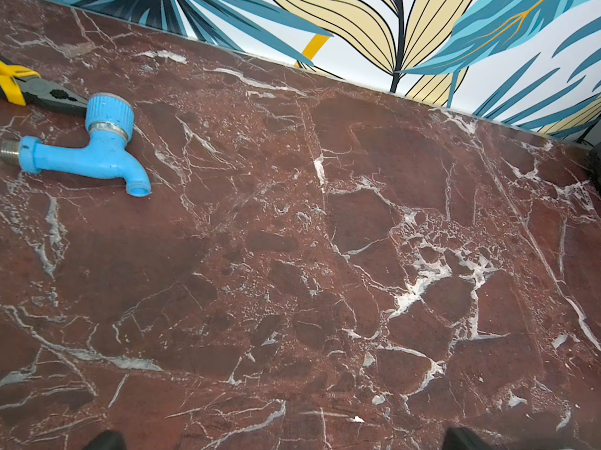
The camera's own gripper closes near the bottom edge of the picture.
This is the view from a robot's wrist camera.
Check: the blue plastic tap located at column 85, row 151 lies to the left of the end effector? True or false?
true
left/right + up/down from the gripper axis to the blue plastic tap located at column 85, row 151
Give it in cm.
left 16.5 centimeters, then up 3.4 centimeters
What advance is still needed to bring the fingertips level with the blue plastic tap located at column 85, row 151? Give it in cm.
22.1 centimeters
